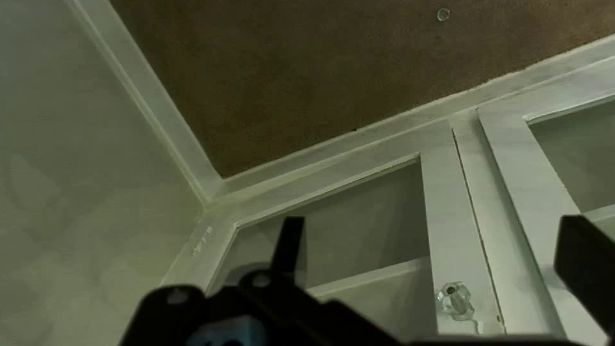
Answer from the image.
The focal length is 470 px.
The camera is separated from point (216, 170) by 1028mm.
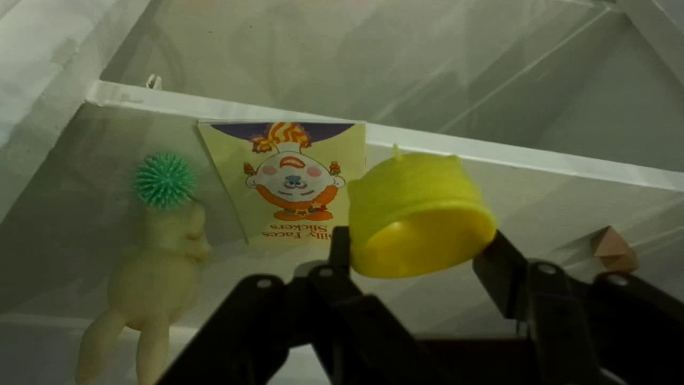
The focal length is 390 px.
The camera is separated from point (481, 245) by 152mm.
